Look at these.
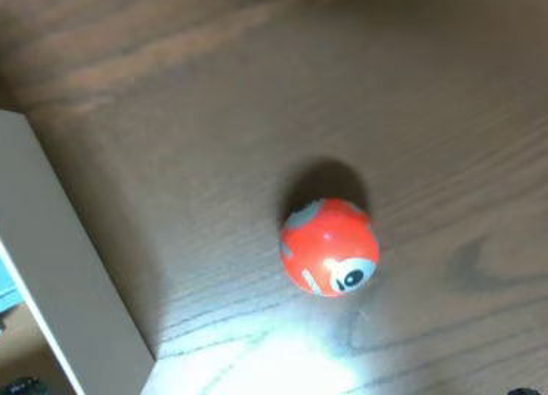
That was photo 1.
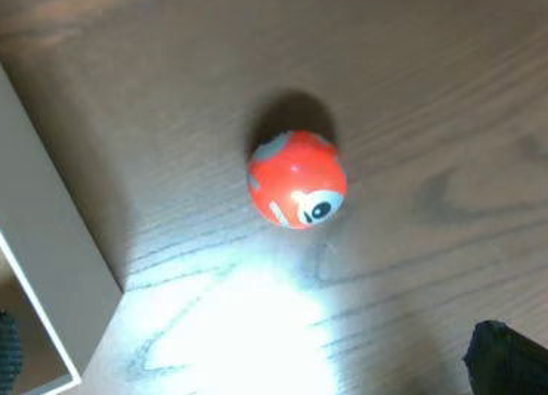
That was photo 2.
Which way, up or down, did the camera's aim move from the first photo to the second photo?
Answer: down
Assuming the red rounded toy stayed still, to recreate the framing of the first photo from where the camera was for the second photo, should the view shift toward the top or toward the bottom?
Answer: toward the top
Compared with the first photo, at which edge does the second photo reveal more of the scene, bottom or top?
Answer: bottom
